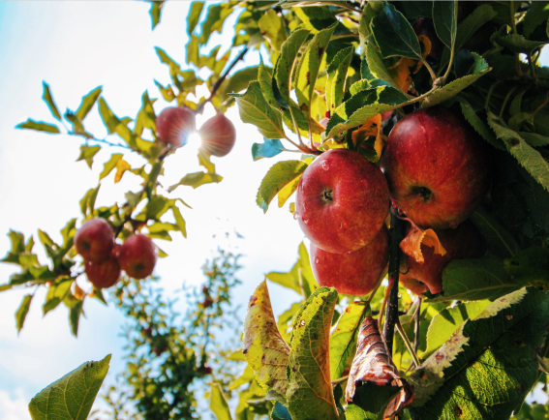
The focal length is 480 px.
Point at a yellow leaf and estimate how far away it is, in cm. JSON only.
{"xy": [419, 239], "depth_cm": 32.0}
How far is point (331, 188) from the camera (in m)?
0.34
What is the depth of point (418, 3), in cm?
36.7
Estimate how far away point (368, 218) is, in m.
0.33
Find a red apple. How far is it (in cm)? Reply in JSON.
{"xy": [436, 167], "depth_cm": 32.8}
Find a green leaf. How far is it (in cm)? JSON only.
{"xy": [264, 343], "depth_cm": 30.6}
